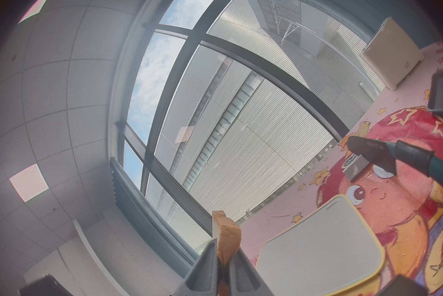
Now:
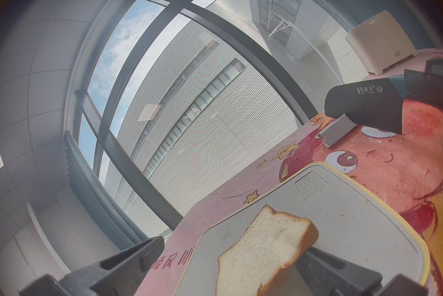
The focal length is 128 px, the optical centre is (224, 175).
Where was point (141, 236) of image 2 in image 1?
[185, 246]
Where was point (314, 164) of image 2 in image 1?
[339, 195]
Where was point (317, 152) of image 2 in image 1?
[342, 183]
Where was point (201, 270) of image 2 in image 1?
[269, 268]
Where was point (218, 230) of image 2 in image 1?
[275, 242]
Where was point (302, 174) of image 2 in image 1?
[330, 202]
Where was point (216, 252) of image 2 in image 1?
[277, 256]
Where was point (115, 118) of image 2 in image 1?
[156, 143]
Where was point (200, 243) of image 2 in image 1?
[263, 251]
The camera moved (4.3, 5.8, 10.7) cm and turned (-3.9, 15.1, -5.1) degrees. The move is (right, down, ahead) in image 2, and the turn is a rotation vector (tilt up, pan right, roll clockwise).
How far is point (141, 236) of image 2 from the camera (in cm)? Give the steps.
Match in image 1: (185, 246)
Lens distortion: too large to triangulate
Depth by eye ≈ 126.8 cm
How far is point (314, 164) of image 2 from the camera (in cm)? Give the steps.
Match in image 1: (339, 195)
Lens distortion: too large to triangulate
Depth by eye ≈ 15.6 cm
